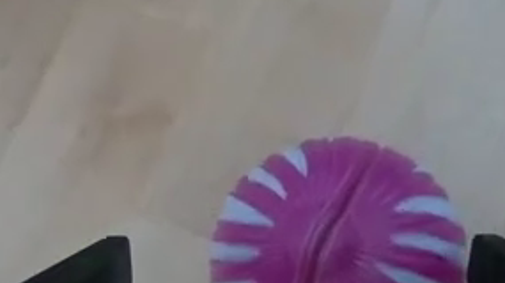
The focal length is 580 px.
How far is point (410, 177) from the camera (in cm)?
11.6
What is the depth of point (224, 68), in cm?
16.7
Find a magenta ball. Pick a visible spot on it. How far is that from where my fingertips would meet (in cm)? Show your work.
Where the fingertips would meet: at (306, 266), depth ≈ 11.0 cm
Magenta ball: at (337, 255), depth ≈ 10.7 cm
Ahead = object depth - fingertip depth = 10.7 - 11.0 = -0.3 cm
Right of the fingertips ≈ 0.6 cm
Down from the fingertips ≈ -0.2 cm
Straight-line distance = √(ahead² + right² + down²) = √((-0.3)² + 0.6² + (-0.2)²) = 0.7 cm
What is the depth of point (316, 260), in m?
0.107
